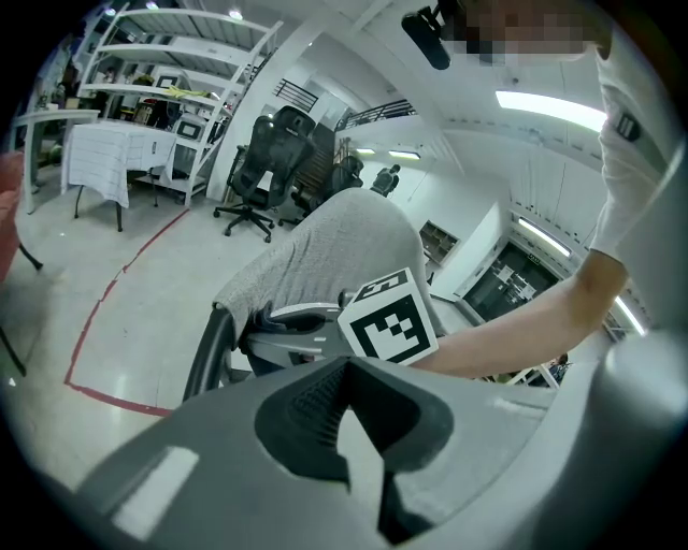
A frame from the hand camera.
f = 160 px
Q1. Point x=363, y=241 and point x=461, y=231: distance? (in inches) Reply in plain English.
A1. Taking depth into account, point x=363, y=241 and point x=461, y=231 are 127.1 inches apart.

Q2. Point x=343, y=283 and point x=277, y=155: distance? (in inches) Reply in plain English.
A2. Taking depth into account, point x=343, y=283 and point x=277, y=155 are 49.9 inches apart.

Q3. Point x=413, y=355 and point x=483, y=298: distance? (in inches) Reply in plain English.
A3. Taking depth into account, point x=413, y=355 and point x=483, y=298 are 210.9 inches apart.

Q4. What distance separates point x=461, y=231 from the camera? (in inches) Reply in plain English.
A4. Seen from the camera, point x=461, y=231 lies at a depth of 103.2 inches.

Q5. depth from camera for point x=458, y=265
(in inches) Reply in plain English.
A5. In this image, the depth of point x=458, y=265 is roughly 115.8 inches.

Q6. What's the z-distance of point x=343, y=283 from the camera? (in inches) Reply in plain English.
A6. Relative to the camera, point x=343, y=283 sits at a depth of 14.5 inches.

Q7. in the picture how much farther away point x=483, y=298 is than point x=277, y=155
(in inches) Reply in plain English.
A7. With point x=277, y=155 set to zero depth, point x=483, y=298 sits at 109.3 inches.

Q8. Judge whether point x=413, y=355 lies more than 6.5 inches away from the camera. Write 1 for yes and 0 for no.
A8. 0

